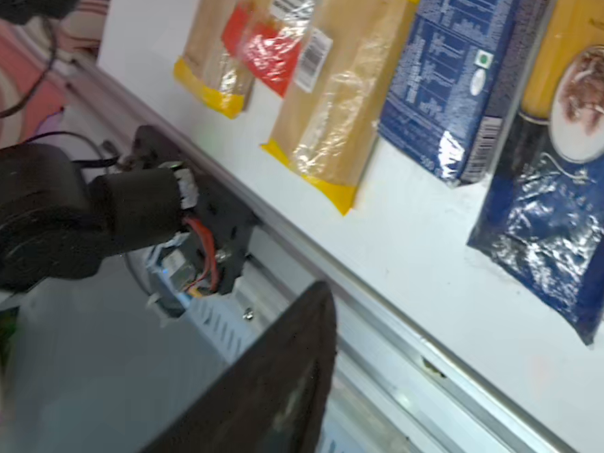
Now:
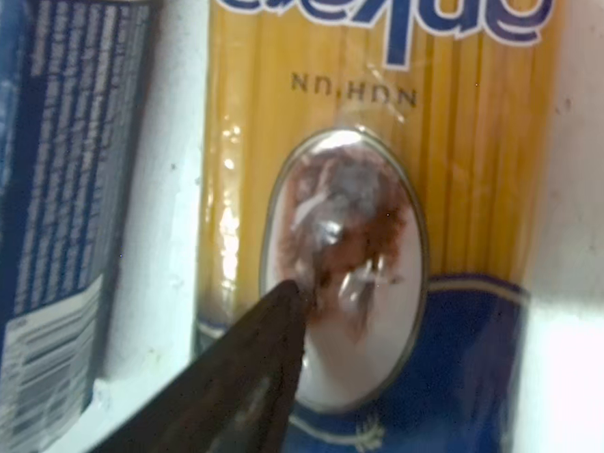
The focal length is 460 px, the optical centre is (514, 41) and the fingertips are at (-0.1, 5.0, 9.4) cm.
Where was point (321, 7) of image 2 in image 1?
out of view
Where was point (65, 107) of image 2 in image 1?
[518, 36]
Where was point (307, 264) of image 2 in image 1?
[575, 97]
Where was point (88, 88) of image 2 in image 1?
[525, 30]
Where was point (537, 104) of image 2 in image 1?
out of view
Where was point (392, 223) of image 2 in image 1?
out of view
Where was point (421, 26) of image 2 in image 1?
out of view
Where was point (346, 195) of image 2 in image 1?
[600, 73]
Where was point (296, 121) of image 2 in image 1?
[586, 38]
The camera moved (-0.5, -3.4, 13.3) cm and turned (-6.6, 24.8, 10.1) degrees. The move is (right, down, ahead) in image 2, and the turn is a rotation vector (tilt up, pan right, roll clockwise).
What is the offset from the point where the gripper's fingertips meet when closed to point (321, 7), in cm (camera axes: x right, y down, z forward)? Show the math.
Match in image 1: out of view, so can't triangulate
Depth ≈ 9.6 cm
Right of the camera = (x - centre x) · depth / focal length = (321 - 514) · 9.6 / 460 = -4.0 cm
Down from the camera = (y - centre y) · depth / focal length = (7 - 41) · 9.6 / 460 = -0.7 cm
From the fingertips = (right, down, depth) - fingertips = (-4.0, -0.7, 9.6) - (-0.1, 5.0, 9.4) = (-3.9, -5.7, 0.2) cm
Between the fingers? no
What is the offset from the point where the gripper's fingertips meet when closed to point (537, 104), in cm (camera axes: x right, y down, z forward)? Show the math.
Match in image 1: out of view, so can't triangulate
Depth ≈ 10.0 cm
Right of the camera = (x - centre x) · depth / focal length = (537 - 514) · 10.0 / 460 = 0.5 cm
Down from the camera = (y - centre y) · depth / focal length = (104 - 41) · 10.0 / 460 = 1.4 cm
From the fingertips = (right, down, depth) - fingertips = (0.5, 1.4, 10.0) - (-0.1, 5.0, 9.4) = (0.6, -3.6, 0.6) cm
Between the fingers? no
